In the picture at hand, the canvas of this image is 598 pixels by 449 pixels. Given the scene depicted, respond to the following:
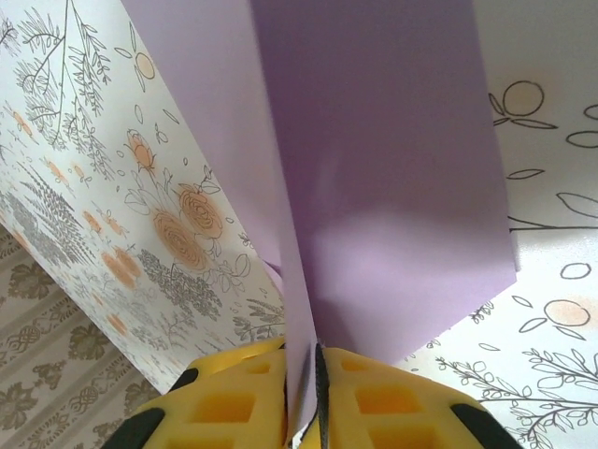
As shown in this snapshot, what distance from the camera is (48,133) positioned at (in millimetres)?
221

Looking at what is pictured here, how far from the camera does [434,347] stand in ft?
0.41

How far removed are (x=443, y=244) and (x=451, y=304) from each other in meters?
0.02

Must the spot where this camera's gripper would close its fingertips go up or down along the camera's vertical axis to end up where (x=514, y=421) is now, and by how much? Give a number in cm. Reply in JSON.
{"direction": "down", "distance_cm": 3.2}

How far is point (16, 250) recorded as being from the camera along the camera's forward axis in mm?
604

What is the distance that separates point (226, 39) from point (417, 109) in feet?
0.18

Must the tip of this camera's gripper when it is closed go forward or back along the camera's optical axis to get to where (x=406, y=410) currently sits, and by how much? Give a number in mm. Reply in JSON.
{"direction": "back", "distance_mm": 24}

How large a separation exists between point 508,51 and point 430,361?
10.5cm

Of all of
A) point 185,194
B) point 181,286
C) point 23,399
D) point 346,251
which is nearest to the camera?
point 346,251

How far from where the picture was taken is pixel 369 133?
0.09 meters

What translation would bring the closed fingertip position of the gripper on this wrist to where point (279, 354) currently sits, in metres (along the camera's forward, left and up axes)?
(-0.011, 0.006, 0.006)

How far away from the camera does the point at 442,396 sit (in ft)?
0.21

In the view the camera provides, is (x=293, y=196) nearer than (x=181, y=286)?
Yes

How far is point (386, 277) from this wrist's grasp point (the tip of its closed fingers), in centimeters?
3.7

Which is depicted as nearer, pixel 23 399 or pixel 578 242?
pixel 578 242

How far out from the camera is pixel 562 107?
6.5 cm

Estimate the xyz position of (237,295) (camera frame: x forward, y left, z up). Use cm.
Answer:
(19.4, 3.4, -3.8)

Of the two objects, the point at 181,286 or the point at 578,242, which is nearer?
the point at 578,242

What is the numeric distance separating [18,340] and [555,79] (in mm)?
743

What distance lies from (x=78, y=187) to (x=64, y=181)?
16mm

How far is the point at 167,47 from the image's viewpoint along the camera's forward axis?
0.12 meters

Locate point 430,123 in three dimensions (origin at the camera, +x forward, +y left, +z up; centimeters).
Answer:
(8.0, -2.8, 2.2)

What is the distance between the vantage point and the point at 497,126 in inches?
2.88

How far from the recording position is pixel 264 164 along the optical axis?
11.9cm

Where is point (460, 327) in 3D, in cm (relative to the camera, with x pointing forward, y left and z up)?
(11.2, -4.9, -3.2)

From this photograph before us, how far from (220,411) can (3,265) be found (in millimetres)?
703

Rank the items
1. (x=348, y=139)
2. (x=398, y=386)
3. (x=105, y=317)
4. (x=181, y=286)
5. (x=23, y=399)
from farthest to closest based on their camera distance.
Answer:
(x=23, y=399) > (x=105, y=317) > (x=181, y=286) > (x=348, y=139) > (x=398, y=386)
